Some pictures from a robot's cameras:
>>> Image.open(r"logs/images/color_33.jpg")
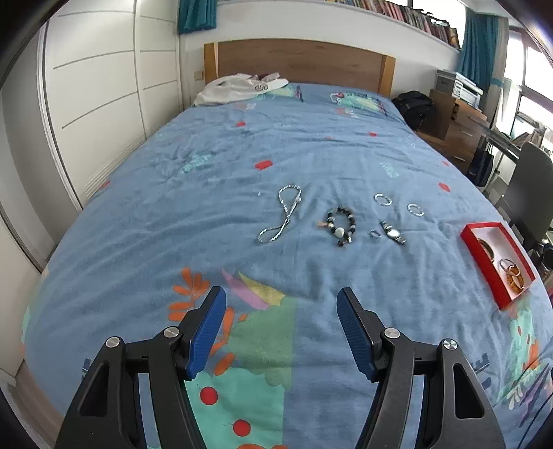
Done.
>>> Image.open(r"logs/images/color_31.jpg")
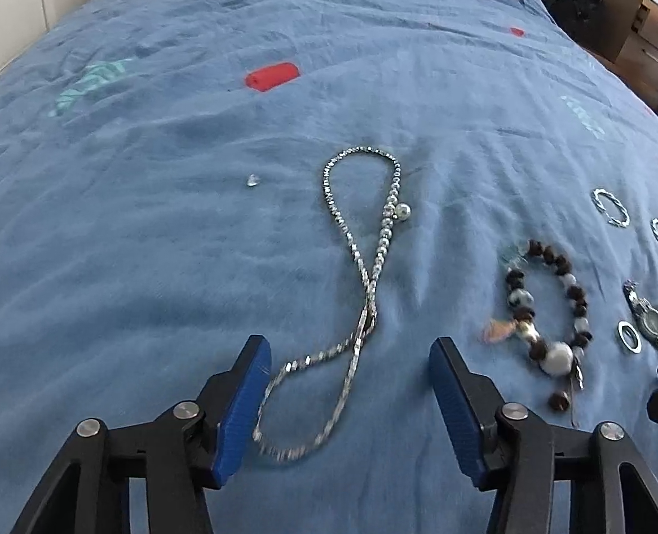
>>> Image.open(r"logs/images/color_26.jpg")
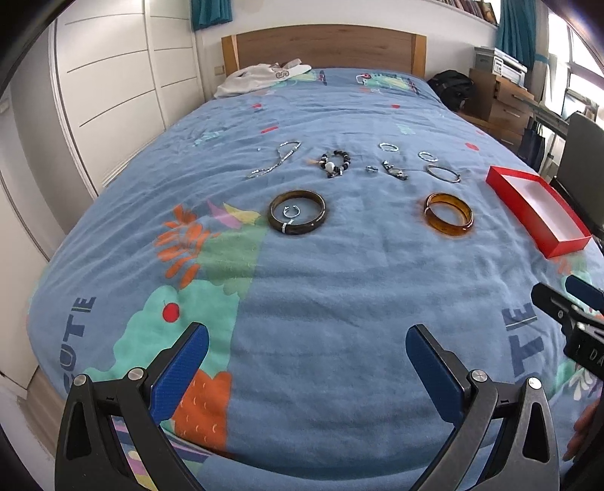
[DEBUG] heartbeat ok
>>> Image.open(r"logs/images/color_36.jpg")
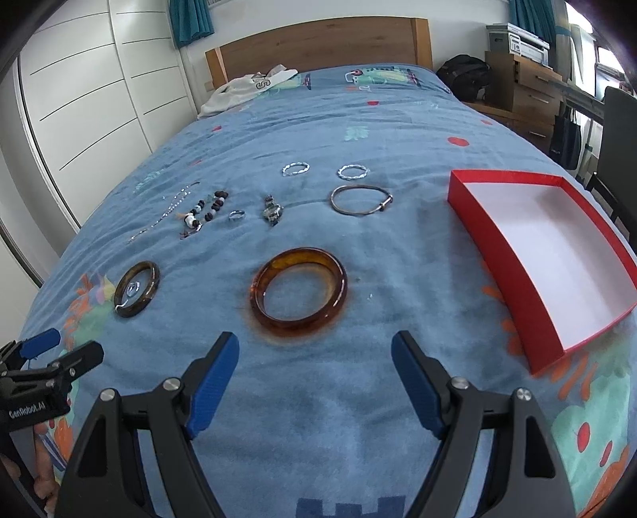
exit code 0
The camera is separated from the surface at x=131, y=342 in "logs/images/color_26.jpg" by 7.3 inches.
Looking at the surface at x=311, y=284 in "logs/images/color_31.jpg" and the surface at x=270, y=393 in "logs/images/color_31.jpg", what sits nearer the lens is the surface at x=270, y=393 in "logs/images/color_31.jpg".
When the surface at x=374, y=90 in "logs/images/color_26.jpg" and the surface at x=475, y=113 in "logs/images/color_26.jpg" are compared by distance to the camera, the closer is the surface at x=374, y=90 in "logs/images/color_26.jpg".
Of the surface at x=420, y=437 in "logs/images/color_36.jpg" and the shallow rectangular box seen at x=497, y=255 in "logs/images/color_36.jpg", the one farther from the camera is the shallow rectangular box seen at x=497, y=255 in "logs/images/color_36.jpg".
